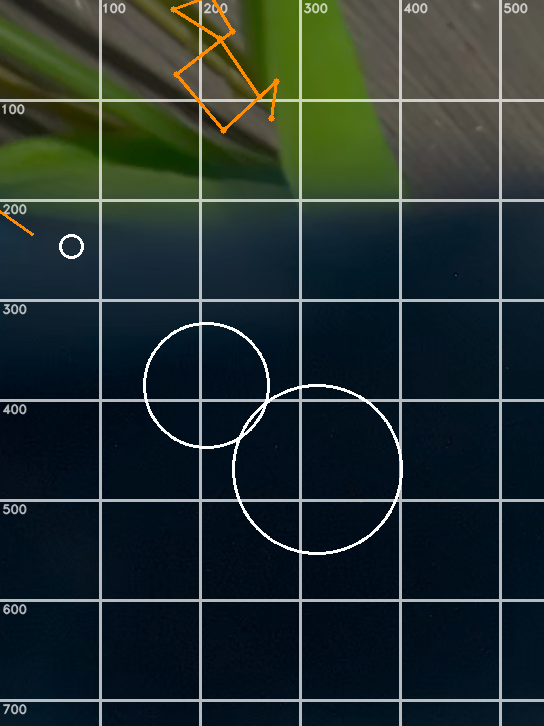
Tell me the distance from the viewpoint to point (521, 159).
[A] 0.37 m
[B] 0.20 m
[B]
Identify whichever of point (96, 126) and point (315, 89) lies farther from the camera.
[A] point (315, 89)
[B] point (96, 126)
[B]
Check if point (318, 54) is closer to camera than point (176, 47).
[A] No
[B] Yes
[B]
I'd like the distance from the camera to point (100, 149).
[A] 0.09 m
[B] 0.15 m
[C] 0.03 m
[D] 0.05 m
[B]
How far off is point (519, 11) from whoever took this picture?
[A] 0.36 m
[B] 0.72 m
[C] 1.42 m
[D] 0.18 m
[D]
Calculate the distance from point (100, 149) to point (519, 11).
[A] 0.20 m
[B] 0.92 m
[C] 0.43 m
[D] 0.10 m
[D]
